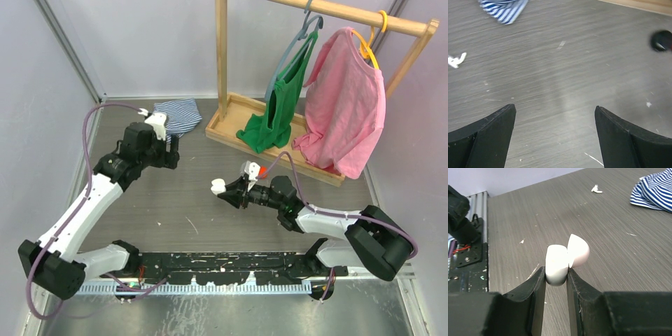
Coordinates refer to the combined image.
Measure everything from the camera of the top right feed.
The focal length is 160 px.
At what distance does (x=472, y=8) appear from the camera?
355 millimetres

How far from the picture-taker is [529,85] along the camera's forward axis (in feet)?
1.156

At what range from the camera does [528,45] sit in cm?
35.8

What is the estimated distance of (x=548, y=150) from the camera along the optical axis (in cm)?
34.6

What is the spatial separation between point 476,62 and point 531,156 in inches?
9.27

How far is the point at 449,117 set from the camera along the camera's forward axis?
0.336 meters

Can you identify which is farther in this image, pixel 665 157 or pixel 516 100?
pixel 516 100

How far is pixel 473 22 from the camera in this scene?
0.353 m

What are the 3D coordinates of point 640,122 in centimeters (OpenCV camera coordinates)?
(18.3, 8.7, 36.4)

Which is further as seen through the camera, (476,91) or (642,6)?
(642,6)

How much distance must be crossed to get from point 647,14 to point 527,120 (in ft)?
1.199

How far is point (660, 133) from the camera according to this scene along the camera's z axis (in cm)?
36.6

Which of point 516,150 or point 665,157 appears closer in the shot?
point 665,157

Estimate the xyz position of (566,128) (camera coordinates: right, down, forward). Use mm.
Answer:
(15, 97, 352)

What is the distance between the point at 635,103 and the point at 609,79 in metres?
0.082

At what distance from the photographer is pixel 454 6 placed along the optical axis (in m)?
0.352

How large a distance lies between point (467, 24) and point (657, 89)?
0.451 meters

